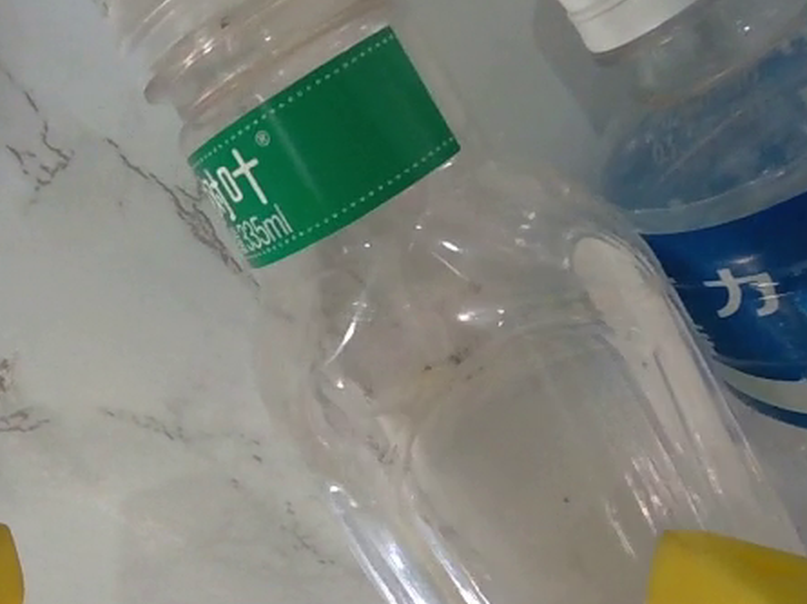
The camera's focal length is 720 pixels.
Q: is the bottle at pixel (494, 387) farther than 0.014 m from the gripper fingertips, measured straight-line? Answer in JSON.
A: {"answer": true}
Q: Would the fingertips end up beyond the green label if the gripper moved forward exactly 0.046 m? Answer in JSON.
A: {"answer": true}
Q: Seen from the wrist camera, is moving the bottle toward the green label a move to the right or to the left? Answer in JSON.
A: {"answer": "left"}
